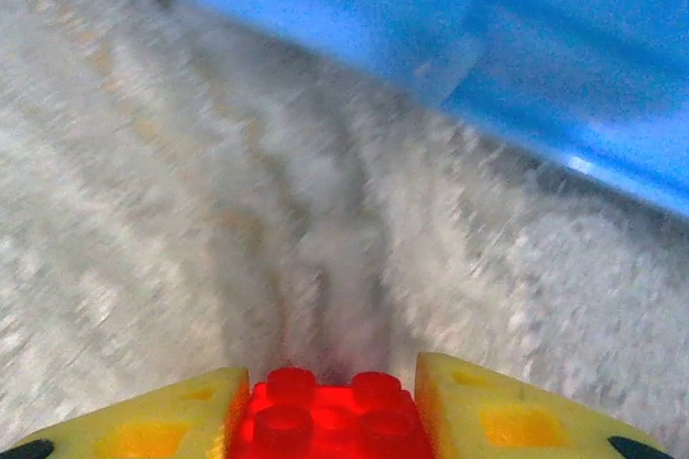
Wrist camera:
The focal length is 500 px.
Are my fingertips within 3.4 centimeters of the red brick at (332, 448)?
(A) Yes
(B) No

A

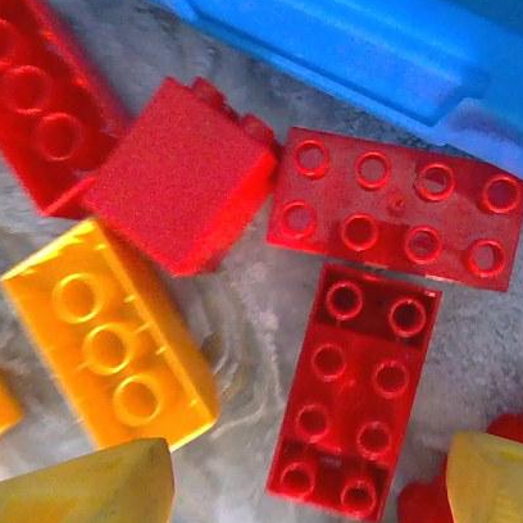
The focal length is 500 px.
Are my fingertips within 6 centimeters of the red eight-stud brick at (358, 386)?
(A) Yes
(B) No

A

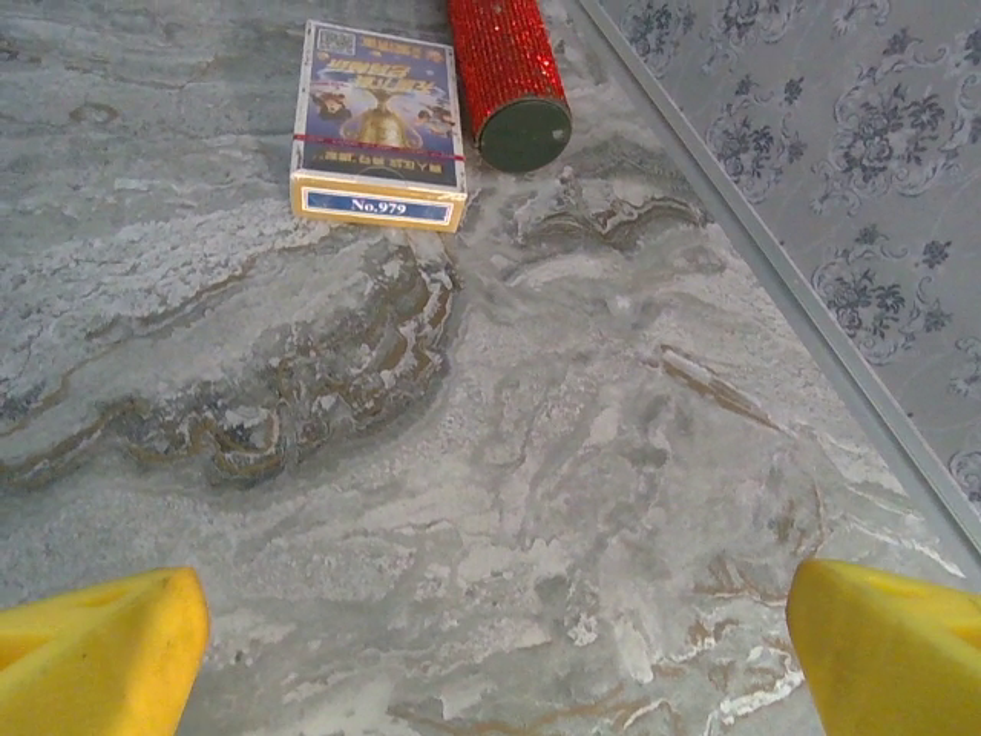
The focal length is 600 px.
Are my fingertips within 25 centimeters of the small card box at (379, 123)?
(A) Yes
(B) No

A

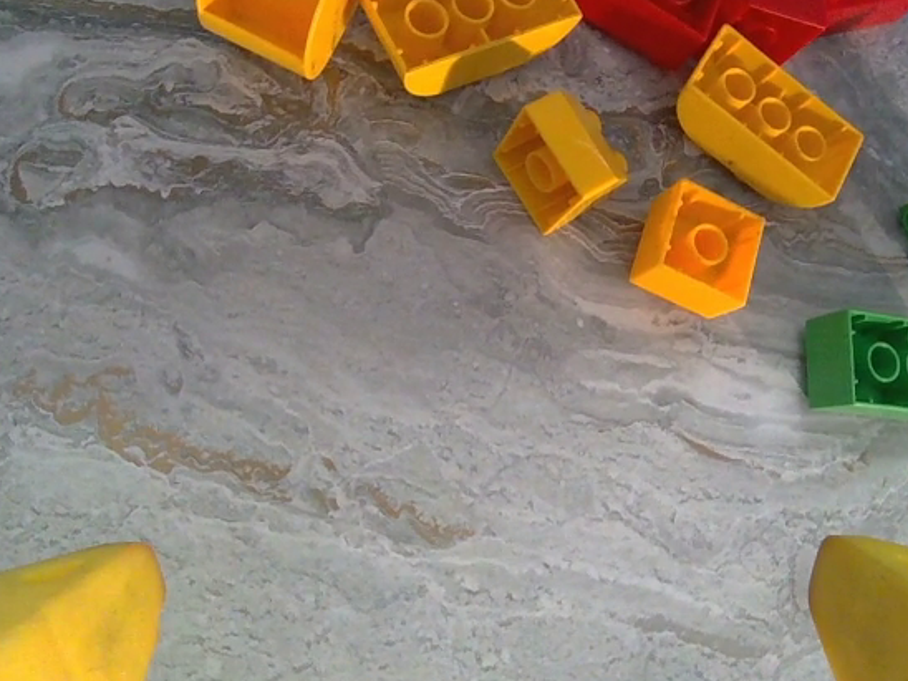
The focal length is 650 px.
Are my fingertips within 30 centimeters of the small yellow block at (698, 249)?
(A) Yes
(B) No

A

